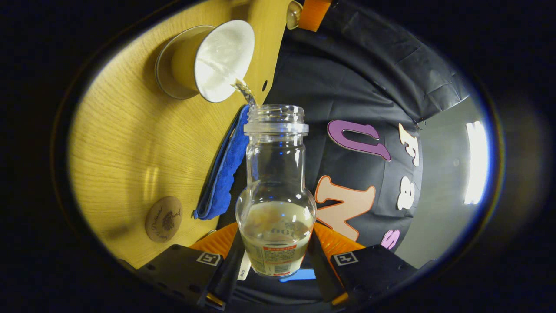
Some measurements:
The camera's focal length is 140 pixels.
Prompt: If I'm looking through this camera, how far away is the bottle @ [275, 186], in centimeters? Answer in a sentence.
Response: The bottle @ [275, 186] is at a depth of 9.1 centimeters.

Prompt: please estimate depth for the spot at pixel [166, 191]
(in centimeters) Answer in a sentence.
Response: From the lens, the spot at pixel [166, 191] is about 14.5 centimeters away.

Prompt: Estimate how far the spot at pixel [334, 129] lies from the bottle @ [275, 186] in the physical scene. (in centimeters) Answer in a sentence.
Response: The distance from the bottle @ [275, 186] to the spot at pixel [334, 129] is 60.0 centimeters.

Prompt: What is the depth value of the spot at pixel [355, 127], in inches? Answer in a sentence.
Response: In camera coordinates, the spot at pixel [355, 127] has a depth of 24.3 inches.

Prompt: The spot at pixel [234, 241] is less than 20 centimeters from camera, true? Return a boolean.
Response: true

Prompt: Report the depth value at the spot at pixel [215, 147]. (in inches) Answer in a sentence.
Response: The z-distance from the camera to the spot at pixel [215, 147] is 11.3 inches.

